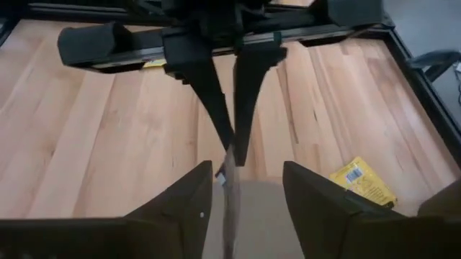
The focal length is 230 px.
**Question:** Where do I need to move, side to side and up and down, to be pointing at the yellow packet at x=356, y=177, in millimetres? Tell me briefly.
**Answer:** Correction is 161 millimeters right and 113 millimeters down.

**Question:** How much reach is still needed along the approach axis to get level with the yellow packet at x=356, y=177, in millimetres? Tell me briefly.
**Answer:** Around 176 millimeters forward.

